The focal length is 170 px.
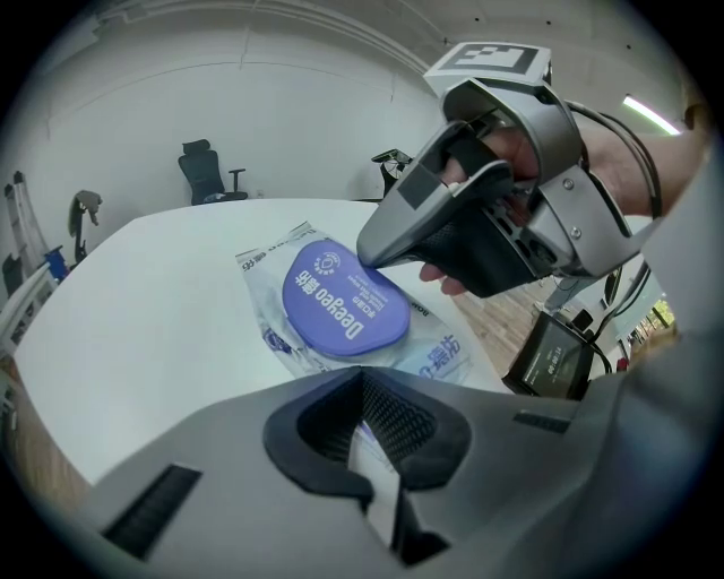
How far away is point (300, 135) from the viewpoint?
6.072 ft

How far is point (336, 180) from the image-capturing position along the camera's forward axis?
8.780 ft

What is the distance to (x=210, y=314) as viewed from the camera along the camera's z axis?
0.533 feet

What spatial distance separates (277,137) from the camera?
5.591 feet

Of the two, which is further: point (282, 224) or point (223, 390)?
point (282, 224)

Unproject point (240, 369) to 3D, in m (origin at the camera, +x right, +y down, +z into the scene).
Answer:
(-0.116, 0.081, 0.136)

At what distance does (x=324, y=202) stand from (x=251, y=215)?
0.199 m

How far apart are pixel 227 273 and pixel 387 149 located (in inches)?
149.48

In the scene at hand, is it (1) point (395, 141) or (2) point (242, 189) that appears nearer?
(2) point (242, 189)

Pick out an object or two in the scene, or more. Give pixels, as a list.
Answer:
- lid (343, 300)
- pack (442, 357)

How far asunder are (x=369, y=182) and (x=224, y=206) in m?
3.329

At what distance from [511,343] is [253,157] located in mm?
3636

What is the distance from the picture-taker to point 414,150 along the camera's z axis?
10.413ft

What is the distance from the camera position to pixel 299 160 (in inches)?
82.15

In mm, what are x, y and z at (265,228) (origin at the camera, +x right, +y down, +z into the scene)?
(-186, -113, 303)

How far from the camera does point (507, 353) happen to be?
1.186 m

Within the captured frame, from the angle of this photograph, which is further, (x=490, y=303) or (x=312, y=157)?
(x=312, y=157)

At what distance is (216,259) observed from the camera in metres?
0.229
